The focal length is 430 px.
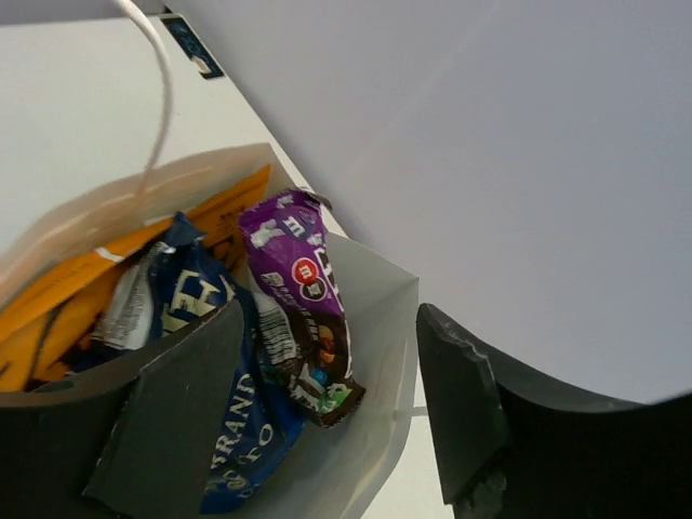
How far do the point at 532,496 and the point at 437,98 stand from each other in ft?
1.35

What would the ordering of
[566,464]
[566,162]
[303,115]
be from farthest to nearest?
[303,115], [566,162], [566,464]

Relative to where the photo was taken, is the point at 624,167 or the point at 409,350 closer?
the point at 409,350

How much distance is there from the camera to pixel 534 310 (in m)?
0.45

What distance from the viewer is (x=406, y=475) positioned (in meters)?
0.47

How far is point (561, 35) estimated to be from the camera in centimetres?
32.6

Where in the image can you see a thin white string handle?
[168, 98]

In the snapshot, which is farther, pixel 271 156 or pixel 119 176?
pixel 119 176

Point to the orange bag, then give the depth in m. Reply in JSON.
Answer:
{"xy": [66, 294], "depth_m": 0.153}

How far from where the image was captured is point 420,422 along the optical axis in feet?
1.68

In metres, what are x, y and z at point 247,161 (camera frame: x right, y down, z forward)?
(-0.048, -0.051, 0.206)

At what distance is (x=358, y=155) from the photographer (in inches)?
20.39

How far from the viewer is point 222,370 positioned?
4.96 inches

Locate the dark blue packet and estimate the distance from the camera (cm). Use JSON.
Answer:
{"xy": [230, 426], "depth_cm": 17.2}

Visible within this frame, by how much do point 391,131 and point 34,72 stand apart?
0.39 meters

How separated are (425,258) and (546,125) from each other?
208 mm

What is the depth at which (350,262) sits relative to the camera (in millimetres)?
235

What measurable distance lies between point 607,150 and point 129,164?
0.47m

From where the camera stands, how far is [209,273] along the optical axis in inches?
6.81

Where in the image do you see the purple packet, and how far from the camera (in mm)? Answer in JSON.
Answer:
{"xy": [303, 303], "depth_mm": 181}

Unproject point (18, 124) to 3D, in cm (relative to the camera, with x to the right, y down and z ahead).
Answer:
(-33.0, -14.2, 42.1)
